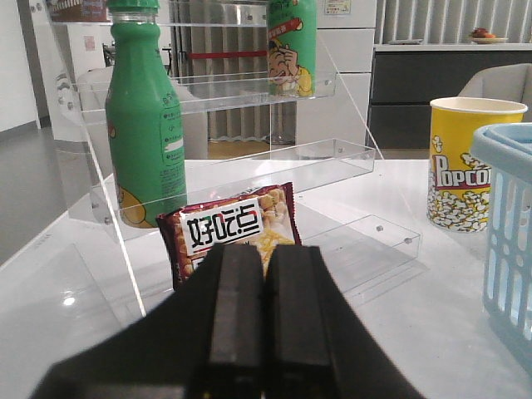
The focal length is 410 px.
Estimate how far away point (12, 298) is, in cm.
45.0
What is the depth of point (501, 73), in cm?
157.8
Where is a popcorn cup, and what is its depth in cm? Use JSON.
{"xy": [461, 174], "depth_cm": 55.6}
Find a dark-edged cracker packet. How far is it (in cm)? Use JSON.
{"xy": [233, 229], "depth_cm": 37.5}
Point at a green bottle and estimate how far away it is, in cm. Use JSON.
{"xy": [148, 134], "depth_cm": 35.5}
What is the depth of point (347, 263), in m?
0.515
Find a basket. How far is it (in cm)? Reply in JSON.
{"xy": [507, 216], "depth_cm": 35.0}
